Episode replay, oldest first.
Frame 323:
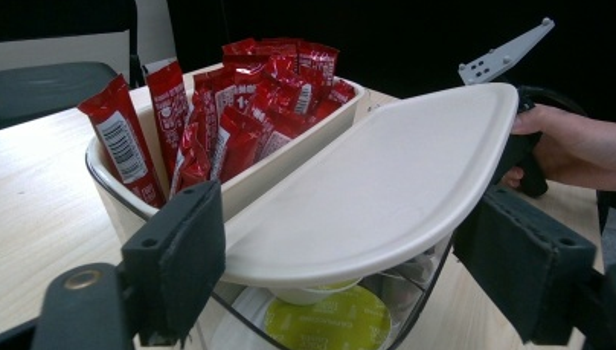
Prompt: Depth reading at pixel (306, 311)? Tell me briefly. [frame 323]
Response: Close to 14.3 cm.

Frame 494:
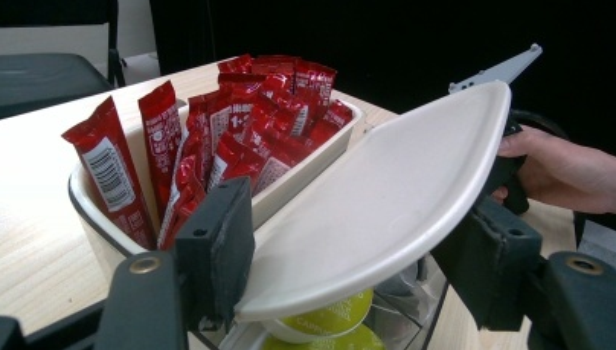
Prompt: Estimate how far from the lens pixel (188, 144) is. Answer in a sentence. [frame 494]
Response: Pixel (188, 144) sits about 13.0 cm away.

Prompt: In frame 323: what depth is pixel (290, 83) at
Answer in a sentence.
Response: The camera is 19.1 cm from pixel (290, 83).

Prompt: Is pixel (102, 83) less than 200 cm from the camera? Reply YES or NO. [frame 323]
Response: YES

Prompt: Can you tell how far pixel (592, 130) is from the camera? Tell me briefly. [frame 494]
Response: Looks like 72.1 cm.

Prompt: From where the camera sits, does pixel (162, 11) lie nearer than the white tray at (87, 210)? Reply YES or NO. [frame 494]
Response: NO

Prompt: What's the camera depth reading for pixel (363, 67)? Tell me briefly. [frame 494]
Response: Roughly 94.9 cm.

